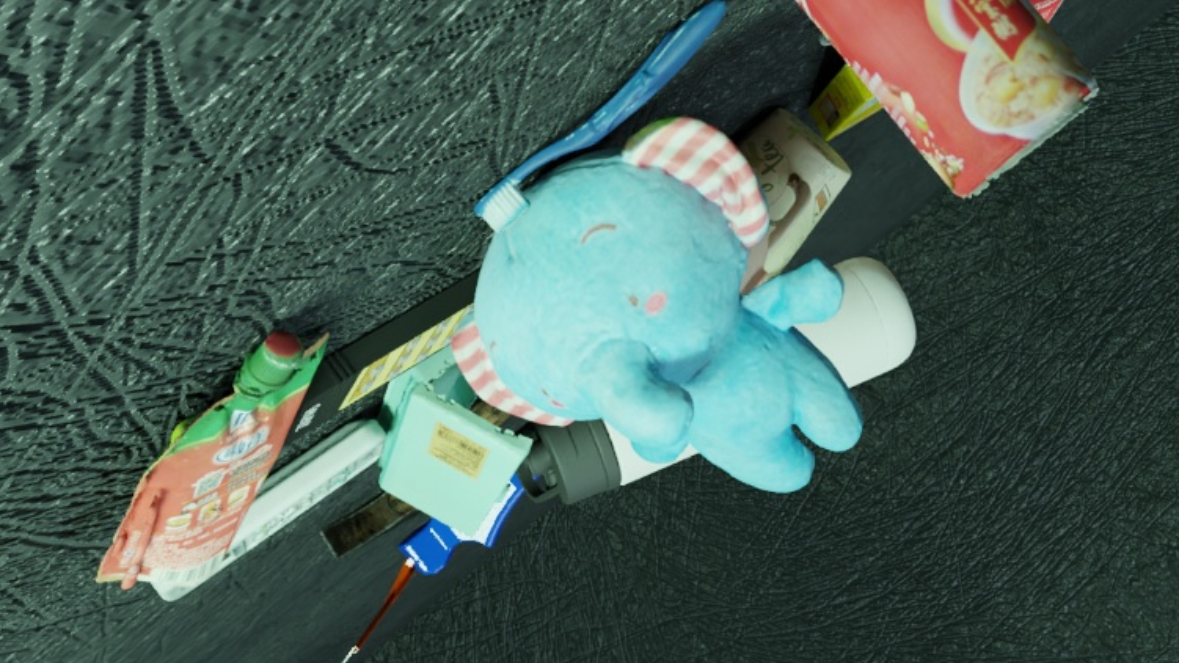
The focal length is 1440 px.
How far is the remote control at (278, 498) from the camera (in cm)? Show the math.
Edge pixels: (153, 589), (382, 428)
Real span parallel to the image plane ≈ 14.7 cm
Apparent span = √((382 - 153)² + (589 - 428)²) = 280 px
Distance from the camera = focal length · real span / apparent span = 1440 · 14.7 / 280 = 75.6 cm
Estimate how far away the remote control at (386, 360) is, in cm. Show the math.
Edge pixels: (293, 425), (475, 289)
Real span parallel to the image plane ≈ 10.6 cm
Apparent span = √((475 - 293)² + (425 - 289)²) = 227 px
Distance from the camera = focal length · real span / apparent span = 1440 · 10.6 / 227 = 67.2 cm
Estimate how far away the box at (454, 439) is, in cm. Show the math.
Edge pixels: (385, 393), (516, 473)
Real span parallel to the image plane ≈ 8.5 cm
Apparent span = √((516 - 385)² + (473 - 393)²) = 153 px
Distance from the camera = focal length · real span / apparent span = 1440 · 8.5 / 153 = 80.0 cm
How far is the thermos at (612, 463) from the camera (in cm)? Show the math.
Edge pixels: (535, 498), (907, 293)
Real span parallel to the image plane ≈ 24.3 cm
Apparent span = √((907 - 535)² + (498 - 293)²) = 425 px
Distance from the camera = focal length · real span / apparent span = 1440 · 24.3 / 425 = 82.3 cm
